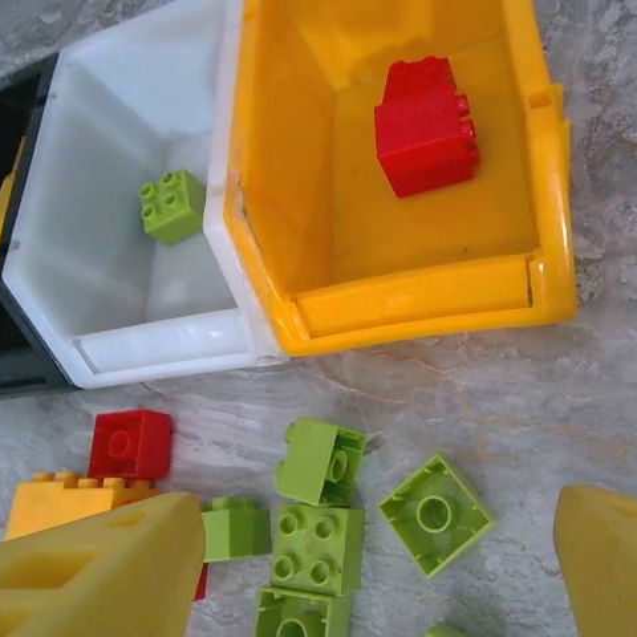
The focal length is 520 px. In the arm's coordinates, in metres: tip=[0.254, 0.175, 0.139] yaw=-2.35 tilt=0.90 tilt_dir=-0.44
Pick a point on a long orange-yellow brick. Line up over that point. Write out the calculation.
Long orange-yellow brick: at (73, 502)
Spot straight below the gripper: (493, 522)
Gap right in the image: about -0.189 m
Gap up in the image: about 0.012 m
Image right, in the arm's axes = (cos(yaw), sin(yaw)) = (cos(-2.35), sin(-2.35)) = (-0.703, -0.711)
Image up, in the arm's axes = (-sin(yaw), cos(yaw)) = (0.711, -0.703)
Move = gap right * image right + gap up * image up = -0.189 * (-0.703, -0.711) + 0.012 * (0.711, -0.703) = (0.141, 0.126) m
Target = tip + move = (0.254, 0.175) + (0.141, 0.126) = (0.395, 0.301) m
Distance to move = sqrt(0.141^2 + 0.126^2) = 0.189 m
Lined up before the move (within 0.02 m)? 0.189 >= 0.02, so no
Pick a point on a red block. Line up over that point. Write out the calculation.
Red block: at (425, 126)
Spot straight below the gripper: (493, 522)
Gap right in the image: about -0.010 m
Gap up in the image: about 0.165 m
Image right, in the arm's axes = (cos(yaw), sin(yaw)) = (cos(-2.35), sin(-2.35)) = (-0.703, -0.711)
Image up, in the arm's axes = (-sin(yaw), cos(yaw)) = (0.711, -0.703)
Move = gap right * image right + gap up * image up = -0.010 * (-0.703, -0.711) + 0.165 * (0.711, -0.703) = (0.124, -0.109) m
Target = tip + move = (0.254, 0.175) + (0.124, -0.109) = (0.378, 0.066) m
Distance to move = sqrt(0.124^2 + (-0.109)^2) = 0.165 m
Lined up before the move (within 0.02 m)? 0.165 >= 0.02, so no
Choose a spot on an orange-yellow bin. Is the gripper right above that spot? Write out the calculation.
Orange-yellow bin: at (412, 299)
Spot straight below the gripper: (493, 522)
Gap right in the image: about -0.019 m
Gap up in the image: about 0.080 m
Image right, in the arm's axes = (cos(yaw), sin(yaw)) = (cos(-2.35), sin(-2.35)) = (-0.703, -0.711)
Image up, in the arm's axes = (-sin(yaw), cos(yaw)) = (0.711, -0.703)
Move = gap right * image right + gap up * image up = -0.019 * (-0.703, -0.711) + 0.080 * (0.711, -0.703) = (0.070, -0.043) m
Target = tip + move = (0.254, 0.175) + (0.070, -0.043) = (0.324, 0.132) m
Distance to move = sqrt(0.070^2 + (-0.043)^2) = 0.082 m
Lined up (within 0.02 m)? 0.082 >= 0.02, so no
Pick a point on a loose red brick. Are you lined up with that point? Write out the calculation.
Loose red brick: at (130, 442)
Spot straight below the gripper: (493, 522)
Gap right in the image: about -0.169 m
Gap up in the image: about 0.039 m
Image right, in the arm's axes = (cos(yaw), sin(yaw)) = (cos(-2.35), sin(-2.35)) = (-0.703, -0.711)
Image up, in the arm's axes = (-sin(yaw), cos(yaw)) = (0.711, -0.703)
Move = gap right * image right + gap up * image up = -0.169 * (-0.703, -0.711) + 0.039 * (0.711, -0.703) = (0.147, 0.093) m
Target = tip + move = (0.254, 0.175) + (0.147, 0.093) = (0.401, 0.268) m
Distance to move = sqrt(0.147^2 + 0.093^2) = 0.174 m
Lined up (within 0.02 m)? 0.174 >= 0.02, so no
